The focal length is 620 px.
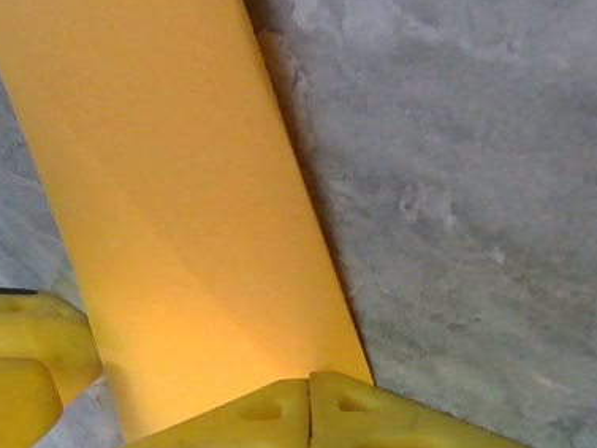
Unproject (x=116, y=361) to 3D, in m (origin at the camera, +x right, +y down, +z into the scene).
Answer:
(-0.045, 0.034, 0.158)

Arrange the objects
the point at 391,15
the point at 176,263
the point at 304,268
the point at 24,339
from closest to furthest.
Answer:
the point at 391,15 < the point at 304,268 < the point at 176,263 < the point at 24,339

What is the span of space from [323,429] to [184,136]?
1.92 inches

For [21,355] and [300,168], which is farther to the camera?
[21,355]

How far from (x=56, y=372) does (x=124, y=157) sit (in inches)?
3.21

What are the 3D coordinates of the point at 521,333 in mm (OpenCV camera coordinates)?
(23, 11, 65)

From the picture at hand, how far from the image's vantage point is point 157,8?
9.0 cm

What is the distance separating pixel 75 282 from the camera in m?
0.172

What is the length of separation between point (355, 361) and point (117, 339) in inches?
3.26

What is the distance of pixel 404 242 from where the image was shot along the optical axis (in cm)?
7.3

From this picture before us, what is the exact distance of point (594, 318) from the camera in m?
0.058

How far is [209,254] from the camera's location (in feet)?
0.341

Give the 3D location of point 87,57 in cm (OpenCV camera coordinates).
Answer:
(-3.9, -3.1, 11.2)

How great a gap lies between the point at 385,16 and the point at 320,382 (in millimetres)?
51

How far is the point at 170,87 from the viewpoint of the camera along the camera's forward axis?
95 millimetres

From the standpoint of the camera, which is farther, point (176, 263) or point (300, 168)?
point (176, 263)

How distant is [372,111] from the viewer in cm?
6.9

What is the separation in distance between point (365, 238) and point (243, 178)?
22mm

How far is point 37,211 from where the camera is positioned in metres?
0.178

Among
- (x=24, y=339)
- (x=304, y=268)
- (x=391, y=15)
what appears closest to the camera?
(x=391, y=15)

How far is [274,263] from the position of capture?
9.1 centimetres

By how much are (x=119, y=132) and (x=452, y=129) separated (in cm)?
7.1
